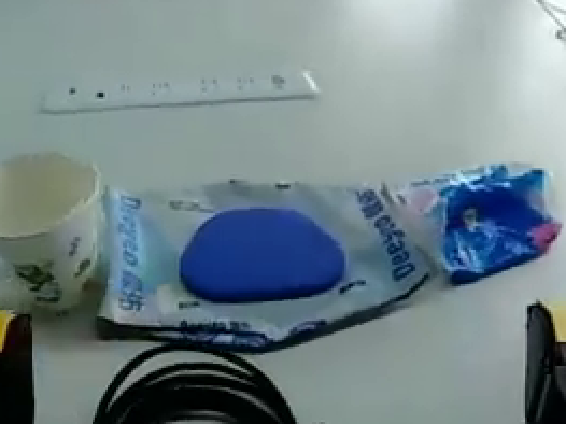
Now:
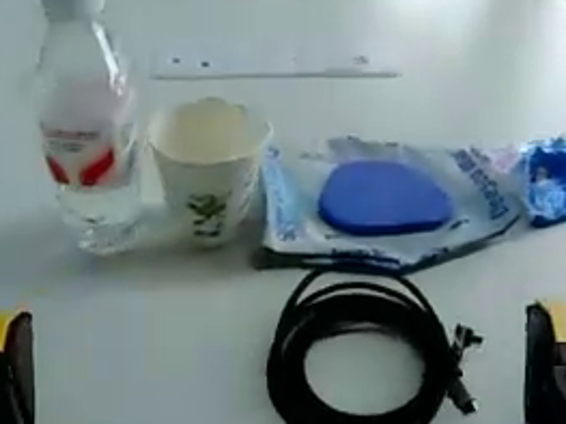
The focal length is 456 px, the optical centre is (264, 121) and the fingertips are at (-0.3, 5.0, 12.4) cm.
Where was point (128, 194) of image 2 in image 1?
out of view
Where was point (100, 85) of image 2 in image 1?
out of view
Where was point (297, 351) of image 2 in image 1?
out of view
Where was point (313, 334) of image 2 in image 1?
[144, 420]
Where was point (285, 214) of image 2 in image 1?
[136, 277]
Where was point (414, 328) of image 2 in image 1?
[263, 421]
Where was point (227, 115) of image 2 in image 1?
[59, 172]
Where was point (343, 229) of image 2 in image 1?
[204, 295]
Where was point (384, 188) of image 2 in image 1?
[261, 243]
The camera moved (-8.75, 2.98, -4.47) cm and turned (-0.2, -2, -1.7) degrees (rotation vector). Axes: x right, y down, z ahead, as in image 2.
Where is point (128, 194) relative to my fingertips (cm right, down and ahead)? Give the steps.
Same point in image 1: out of view, so can't triangulate
Depth: about 26.2 cm
Right of the camera: about -8.1 cm
Down from the camera: about 4.4 cm
From the fingertips = (right, down, depth) - fingertips = (-8.1, 4.4, 26.2) - (-0.3, 5.0, 12.4) = (-7.8, -0.6, 13.8) cm
Between the fingers? no
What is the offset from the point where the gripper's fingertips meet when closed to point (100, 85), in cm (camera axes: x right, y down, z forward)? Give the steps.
Same point in image 1: out of view, so can't triangulate
Depth: about 22.0 cm
Right of the camera: about -8.3 cm
Down from the camera: about -1.9 cm
From the fingertips = (right, down, depth) - fingertips = (-8.3, -1.9, 22.0) - (-0.3, 5.0, 12.4) = (-8.0, -6.9, 9.6) cm
Between the fingers? no
